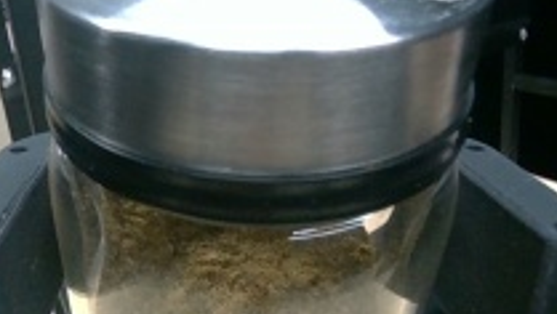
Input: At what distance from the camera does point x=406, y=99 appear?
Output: 64 millimetres
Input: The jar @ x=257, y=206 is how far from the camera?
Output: 64 millimetres
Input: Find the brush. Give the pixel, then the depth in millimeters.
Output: This photo doesn't show any brush.
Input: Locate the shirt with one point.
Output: I can't see the shirt here.
